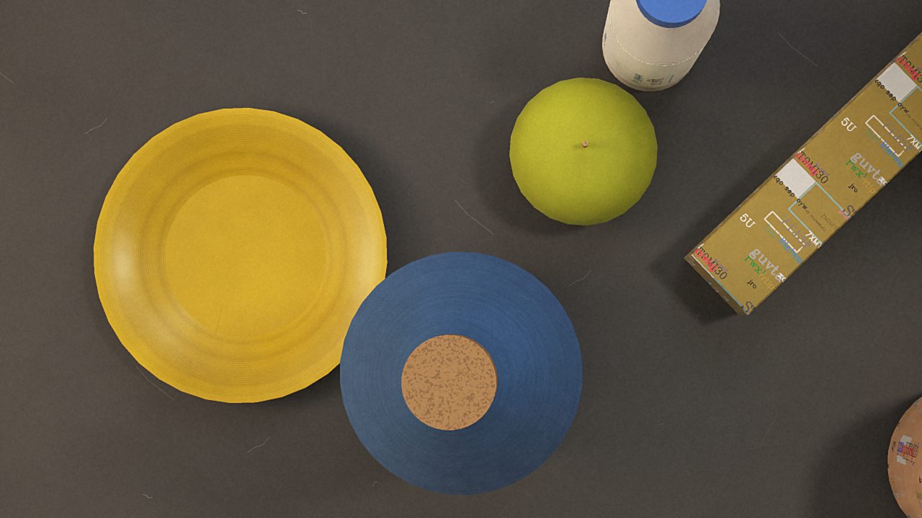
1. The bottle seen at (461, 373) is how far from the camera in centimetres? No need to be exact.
Maybe 53 cm.
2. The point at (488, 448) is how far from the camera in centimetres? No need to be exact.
Maybe 58 cm.
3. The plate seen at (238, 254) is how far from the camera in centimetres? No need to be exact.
Maybe 85 cm.
